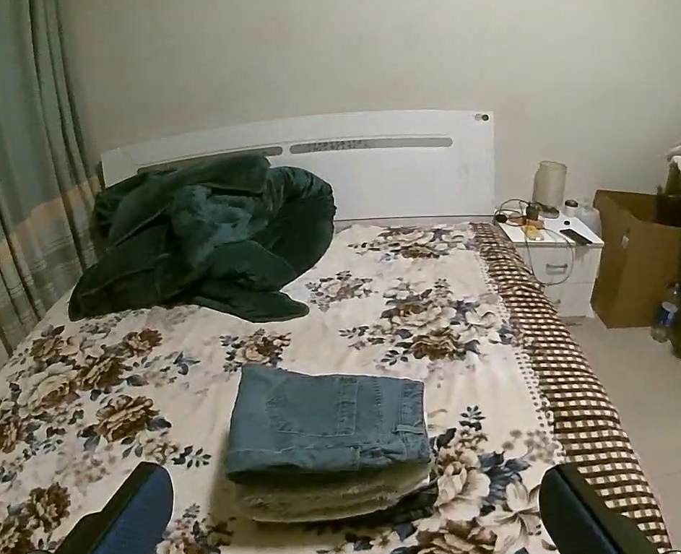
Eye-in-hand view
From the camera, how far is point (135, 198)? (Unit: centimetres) Looks like 180.9 centimetres.
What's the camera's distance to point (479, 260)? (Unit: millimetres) Depth: 1587 millimetres.
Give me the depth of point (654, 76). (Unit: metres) That's 1.807 metres.
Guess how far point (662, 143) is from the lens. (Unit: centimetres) That's 197.2 centimetres.
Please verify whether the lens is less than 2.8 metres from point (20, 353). yep
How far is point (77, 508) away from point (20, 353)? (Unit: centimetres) Just about 79.0 centimetres.
